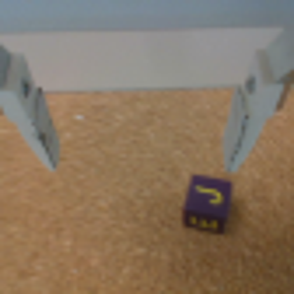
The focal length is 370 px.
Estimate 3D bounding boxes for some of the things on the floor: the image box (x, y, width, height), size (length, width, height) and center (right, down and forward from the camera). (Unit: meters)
1. purple cube: [182, 175, 49, 59]; [0.037, 0.036, 0.034]; [0.051, 0.050, 0.312] m

